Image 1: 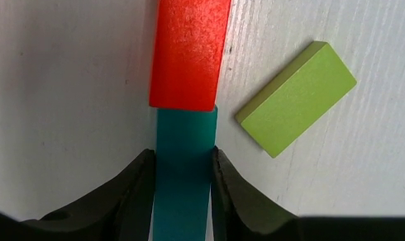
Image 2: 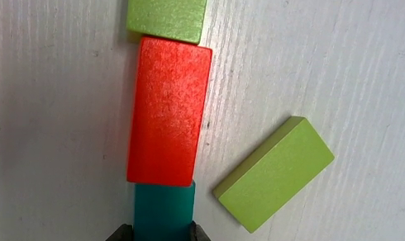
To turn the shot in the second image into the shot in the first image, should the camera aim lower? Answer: Yes.
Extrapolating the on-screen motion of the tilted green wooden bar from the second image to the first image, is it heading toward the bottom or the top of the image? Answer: The top.
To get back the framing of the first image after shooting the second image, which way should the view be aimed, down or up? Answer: Down.
